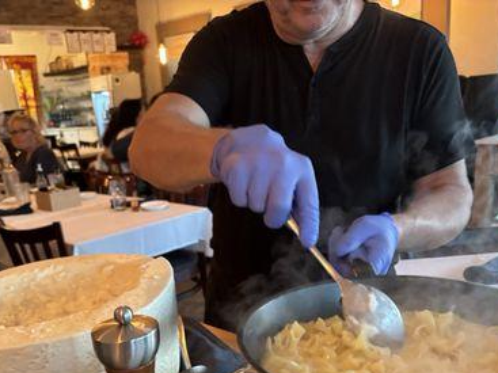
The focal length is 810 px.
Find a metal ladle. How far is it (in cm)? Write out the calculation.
Location: (364, 304)
Endpoints: (286, 223), (400, 345)
Span in pixels = √((400 − 286)² + (345 − 223)²) = 167 px
Real span ≈ 17.7 cm
Depth = focal length × real span ÷ span in pixels = 810 × 17.7 ÷ 167 = 85.9 cm
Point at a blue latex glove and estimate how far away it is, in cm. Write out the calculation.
Location: (269, 178)
Endpoints: (223, 136), (318, 225)
Span in pixels = √((318 − 223)² + (225 − 136)²) = 130 px
Real span ≈ 15.0 cm
Depth = focal length × real span ÷ span in pixels = 810 × 15.0 ÷ 130 = 93.5 cm
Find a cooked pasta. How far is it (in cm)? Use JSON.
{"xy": [418, 368], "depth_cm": 79.2}
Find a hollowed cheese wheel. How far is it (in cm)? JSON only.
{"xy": [30, 356], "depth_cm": 81.1}
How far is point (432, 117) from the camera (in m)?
1.218
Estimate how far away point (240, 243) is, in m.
1.316
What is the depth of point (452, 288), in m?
0.892
